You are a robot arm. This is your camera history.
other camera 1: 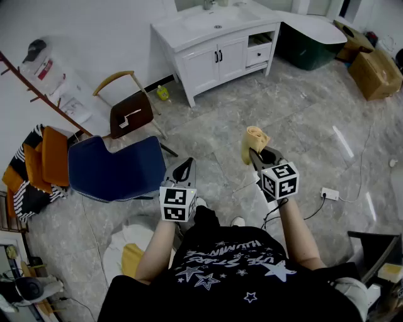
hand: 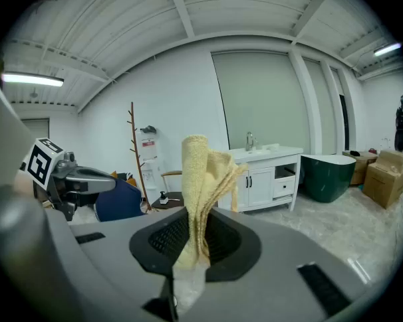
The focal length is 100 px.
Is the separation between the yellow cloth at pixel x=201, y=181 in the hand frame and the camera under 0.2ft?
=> no
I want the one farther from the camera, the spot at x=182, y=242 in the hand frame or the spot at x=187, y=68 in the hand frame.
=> the spot at x=187, y=68 in the hand frame
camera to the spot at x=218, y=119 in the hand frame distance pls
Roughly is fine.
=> around 5ft
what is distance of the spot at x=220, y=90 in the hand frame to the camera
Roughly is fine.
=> around 5ft
